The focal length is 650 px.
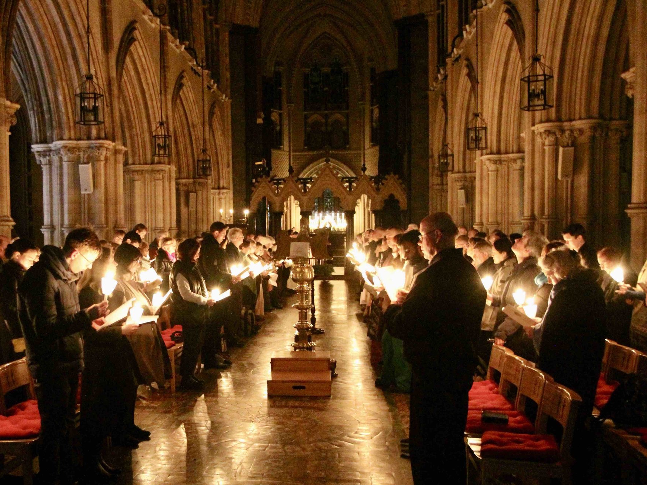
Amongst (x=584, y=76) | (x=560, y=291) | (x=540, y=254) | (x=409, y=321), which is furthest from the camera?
(x=584, y=76)

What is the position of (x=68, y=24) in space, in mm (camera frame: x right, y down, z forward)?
(-4858, -4162, 12296)

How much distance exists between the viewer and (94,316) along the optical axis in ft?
13.8

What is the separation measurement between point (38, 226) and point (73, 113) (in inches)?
298

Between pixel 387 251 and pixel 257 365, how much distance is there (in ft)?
8.84

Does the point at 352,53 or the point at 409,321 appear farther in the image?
the point at 352,53

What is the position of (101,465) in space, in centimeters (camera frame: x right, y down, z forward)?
(-162, 163, 472)

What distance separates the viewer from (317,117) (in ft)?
128

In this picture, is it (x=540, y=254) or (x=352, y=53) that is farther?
(x=352, y=53)

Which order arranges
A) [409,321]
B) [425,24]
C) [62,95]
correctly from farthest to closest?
[425,24], [62,95], [409,321]

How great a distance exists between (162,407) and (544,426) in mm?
4050

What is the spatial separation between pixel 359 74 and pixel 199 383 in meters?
33.3

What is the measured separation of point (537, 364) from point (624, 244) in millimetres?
9407

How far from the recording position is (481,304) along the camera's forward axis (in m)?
3.71

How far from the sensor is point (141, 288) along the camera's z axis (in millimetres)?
6357

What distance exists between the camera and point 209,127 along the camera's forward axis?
2383 centimetres

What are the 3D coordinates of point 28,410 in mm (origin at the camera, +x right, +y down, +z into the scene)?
(-2100, 1194, 4592)

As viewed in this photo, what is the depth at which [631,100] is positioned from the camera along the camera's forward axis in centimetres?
1321

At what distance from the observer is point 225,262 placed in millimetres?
9283

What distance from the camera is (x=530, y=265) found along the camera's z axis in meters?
6.11

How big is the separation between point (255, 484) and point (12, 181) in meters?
17.2

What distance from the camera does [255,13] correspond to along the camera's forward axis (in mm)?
27722
